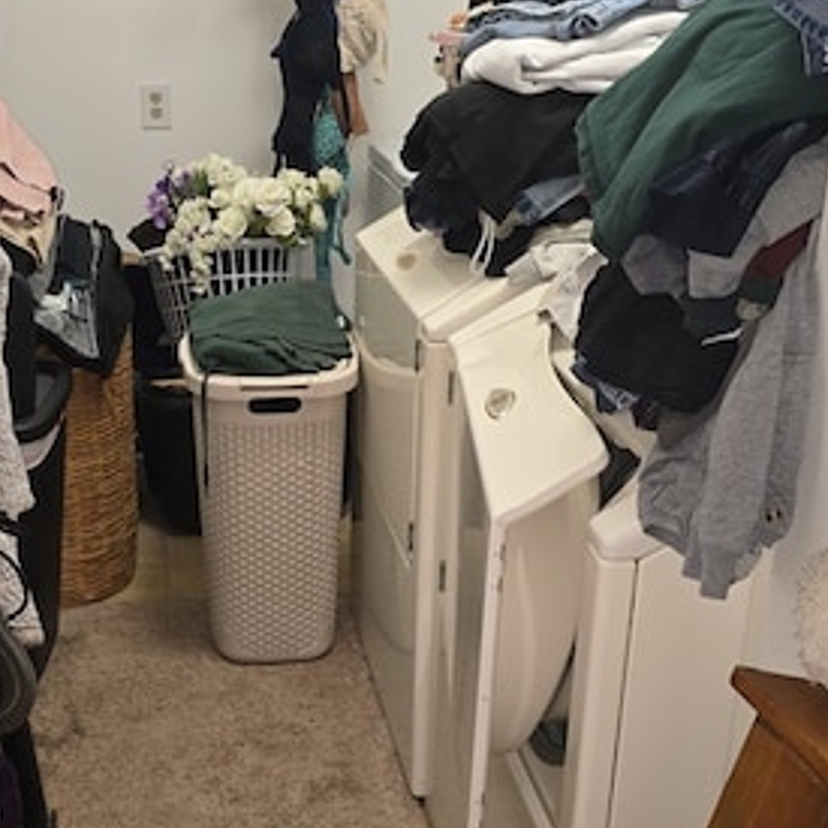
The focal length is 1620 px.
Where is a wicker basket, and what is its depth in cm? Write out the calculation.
Pixel: (100, 486)
Opposite edges: (91, 603), (124, 344)
Size in the image = √((124 - 91)² + (603 - 344)²) = 261 px
Physical size ≈ 50.5 cm
Distance = focal length × physical size / size in the image = 1620 × 50.5 / 261 = 313.4 cm
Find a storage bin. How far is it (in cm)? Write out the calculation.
Pixel: (272, 507)
Opposite edges: (269, 377), (272, 660)
Size in the image = √((272 - 269)² + (660 - 377)²) = 283 px
Physical size ≈ 49.5 cm
Distance = focal length × physical size / size in the image = 1620 × 49.5 / 283 = 283.4 cm
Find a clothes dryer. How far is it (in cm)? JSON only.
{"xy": [585, 669], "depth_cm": 178.2}
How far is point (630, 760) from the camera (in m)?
1.81
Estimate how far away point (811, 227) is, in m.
1.60
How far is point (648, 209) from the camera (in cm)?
161.1
